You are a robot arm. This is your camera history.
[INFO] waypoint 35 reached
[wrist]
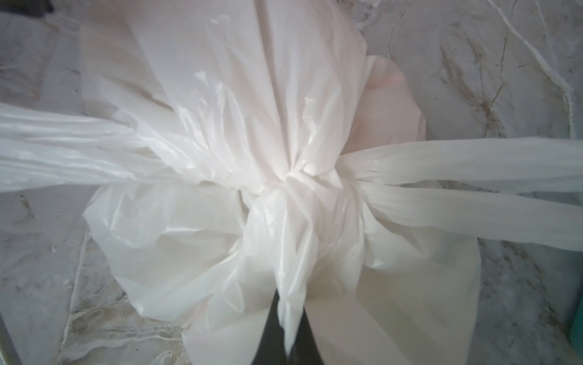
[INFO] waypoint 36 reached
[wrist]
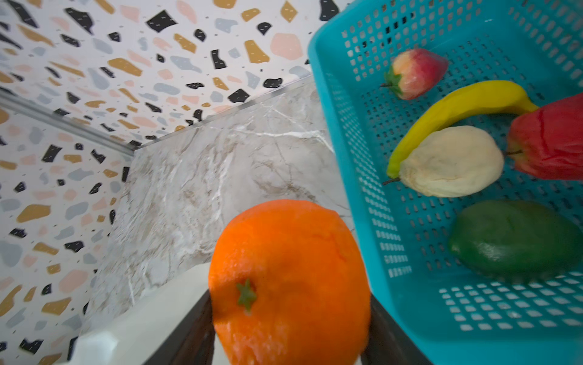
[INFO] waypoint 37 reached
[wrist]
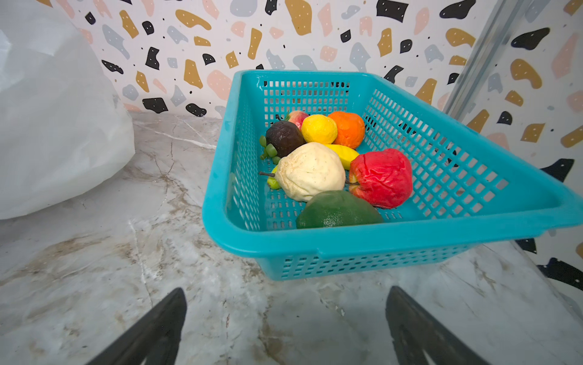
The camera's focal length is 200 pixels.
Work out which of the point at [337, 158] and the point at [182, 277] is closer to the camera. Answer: Pretty sure it's the point at [182, 277].
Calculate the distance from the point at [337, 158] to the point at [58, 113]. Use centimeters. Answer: approx 29.8 cm
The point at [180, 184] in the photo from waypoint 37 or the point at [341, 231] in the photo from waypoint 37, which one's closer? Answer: That's the point at [341, 231] in the photo from waypoint 37.
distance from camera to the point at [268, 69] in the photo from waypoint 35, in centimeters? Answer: Depth: 6.9 cm.
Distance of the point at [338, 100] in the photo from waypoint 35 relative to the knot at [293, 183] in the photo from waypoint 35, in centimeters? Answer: Straight line: 3.2 cm.
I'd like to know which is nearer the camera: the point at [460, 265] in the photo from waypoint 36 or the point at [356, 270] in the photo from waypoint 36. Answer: The point at [356, 270] in the photo from waypoint 36 is closer to the camera.
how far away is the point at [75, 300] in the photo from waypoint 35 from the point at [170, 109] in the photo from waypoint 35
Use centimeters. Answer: Just about 23.4 cm.
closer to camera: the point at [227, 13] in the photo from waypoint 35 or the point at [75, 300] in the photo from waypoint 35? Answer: It looks like the point at [227, 13] in the photo from waypoint 35 is nearer.
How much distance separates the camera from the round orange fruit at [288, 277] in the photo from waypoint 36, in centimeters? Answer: Approximately 7.2 cm.
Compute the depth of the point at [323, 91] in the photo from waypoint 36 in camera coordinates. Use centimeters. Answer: It's 24.5 cm away.
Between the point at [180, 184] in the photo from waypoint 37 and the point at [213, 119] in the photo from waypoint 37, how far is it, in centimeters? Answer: That's roughly 20.8 cm.
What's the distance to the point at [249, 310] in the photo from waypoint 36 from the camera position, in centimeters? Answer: Maybe 7.4 cm.
